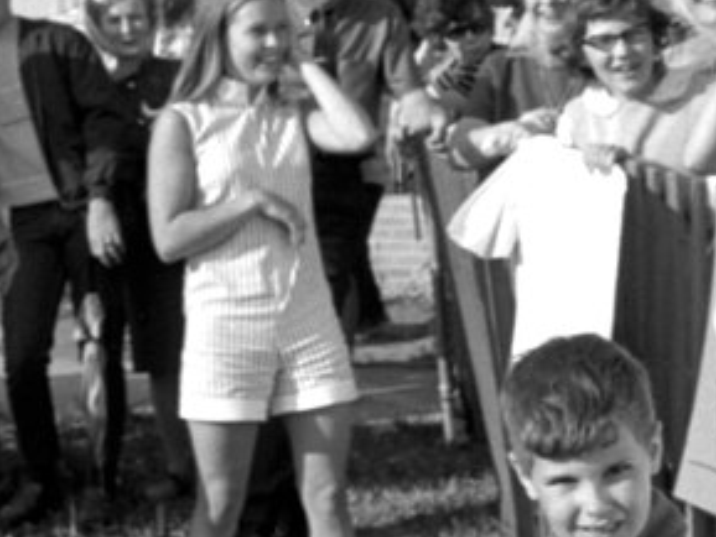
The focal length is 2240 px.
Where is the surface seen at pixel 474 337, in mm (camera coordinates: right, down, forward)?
(336, 200, 6468)

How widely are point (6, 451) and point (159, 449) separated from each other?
21.5 inches

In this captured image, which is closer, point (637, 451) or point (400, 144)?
point (637, 451)

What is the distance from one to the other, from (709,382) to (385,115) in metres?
4.25

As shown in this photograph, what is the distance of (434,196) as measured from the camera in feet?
23.8

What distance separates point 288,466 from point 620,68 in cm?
221

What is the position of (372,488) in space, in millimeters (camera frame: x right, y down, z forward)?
(52, 756, 7733)

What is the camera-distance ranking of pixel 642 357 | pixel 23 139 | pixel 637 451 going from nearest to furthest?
1. pixel 637 451
2. pixel 642 357
3. pixel 23 139

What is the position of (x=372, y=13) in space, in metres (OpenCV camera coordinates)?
(0.05, -0.87, 7.61)

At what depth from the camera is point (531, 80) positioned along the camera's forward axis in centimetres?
609

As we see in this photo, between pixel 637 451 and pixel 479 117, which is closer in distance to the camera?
pixel 637 451

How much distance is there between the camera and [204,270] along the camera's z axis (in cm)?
542

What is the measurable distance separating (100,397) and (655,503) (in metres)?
4.46

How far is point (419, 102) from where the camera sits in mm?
6304

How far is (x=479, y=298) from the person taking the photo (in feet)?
20.4

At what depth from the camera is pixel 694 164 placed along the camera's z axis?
191 inches

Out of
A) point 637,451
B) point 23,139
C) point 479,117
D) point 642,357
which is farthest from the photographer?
point 23,139

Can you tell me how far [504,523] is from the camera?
22.4 feet

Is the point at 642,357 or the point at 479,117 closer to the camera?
the point at 642,357

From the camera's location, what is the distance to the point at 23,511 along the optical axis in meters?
7.30

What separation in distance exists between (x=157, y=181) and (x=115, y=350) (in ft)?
6.51

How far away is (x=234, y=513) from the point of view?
537 cm

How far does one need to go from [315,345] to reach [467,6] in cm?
287
